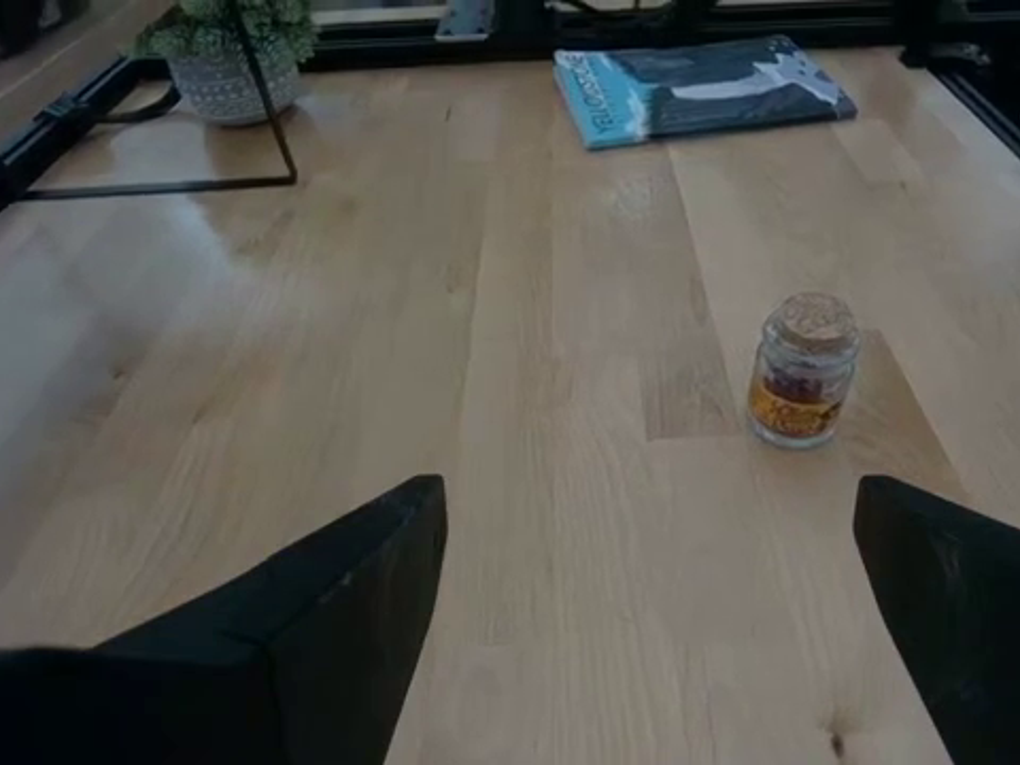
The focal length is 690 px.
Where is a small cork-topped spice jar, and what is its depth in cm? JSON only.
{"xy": [810, 338], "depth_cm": 26.7}
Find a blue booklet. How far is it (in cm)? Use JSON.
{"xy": [644, 94], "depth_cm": 55.2}
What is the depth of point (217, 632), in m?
0.061
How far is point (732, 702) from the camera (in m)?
0.222
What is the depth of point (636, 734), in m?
0.216
